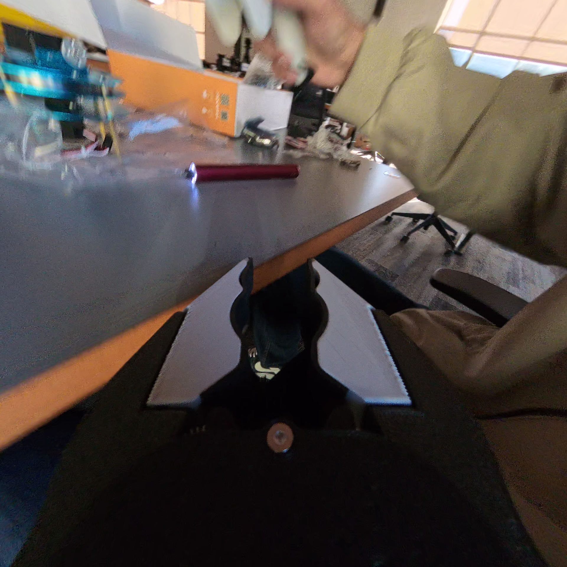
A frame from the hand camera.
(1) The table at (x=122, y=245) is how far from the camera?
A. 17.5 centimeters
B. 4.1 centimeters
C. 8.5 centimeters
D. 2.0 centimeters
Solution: A
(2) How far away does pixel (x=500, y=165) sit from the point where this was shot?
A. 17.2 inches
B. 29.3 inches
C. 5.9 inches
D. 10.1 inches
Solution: D
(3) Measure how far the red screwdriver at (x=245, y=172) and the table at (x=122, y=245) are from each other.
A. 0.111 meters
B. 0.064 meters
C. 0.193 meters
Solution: C
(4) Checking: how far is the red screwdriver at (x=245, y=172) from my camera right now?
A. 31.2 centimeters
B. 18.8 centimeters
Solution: A
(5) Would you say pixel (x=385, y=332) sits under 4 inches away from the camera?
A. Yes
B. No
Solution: A
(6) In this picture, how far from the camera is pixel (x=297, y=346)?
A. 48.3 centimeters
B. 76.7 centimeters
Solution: A
